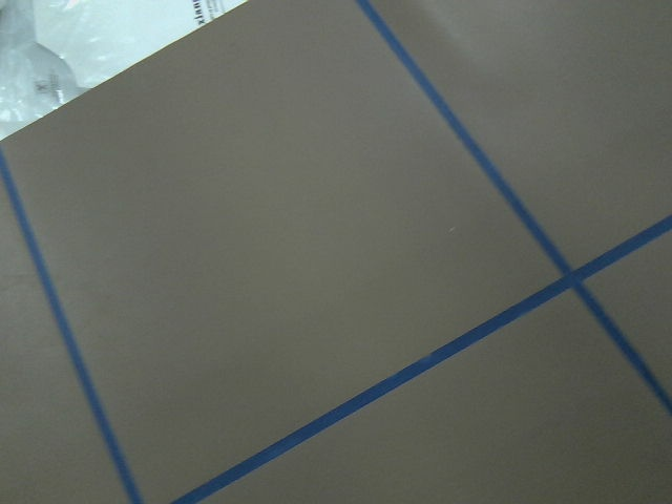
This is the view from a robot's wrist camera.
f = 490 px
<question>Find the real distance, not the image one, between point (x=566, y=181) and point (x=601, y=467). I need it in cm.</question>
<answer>approx 22 centimetres</answer>
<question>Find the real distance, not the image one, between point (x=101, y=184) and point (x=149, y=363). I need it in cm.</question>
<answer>approx 18 centimetres</answer>
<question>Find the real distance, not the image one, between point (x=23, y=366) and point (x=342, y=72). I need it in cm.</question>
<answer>approx 40 centimetres</answer>
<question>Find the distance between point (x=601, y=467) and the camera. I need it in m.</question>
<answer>About 0.35 metres from the camera.</answer>
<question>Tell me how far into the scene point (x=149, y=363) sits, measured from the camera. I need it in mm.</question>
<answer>Estimated at 420 millimetres.</answer>
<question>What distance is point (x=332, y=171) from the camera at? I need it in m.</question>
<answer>Roughly 0.44 metres.</answer>
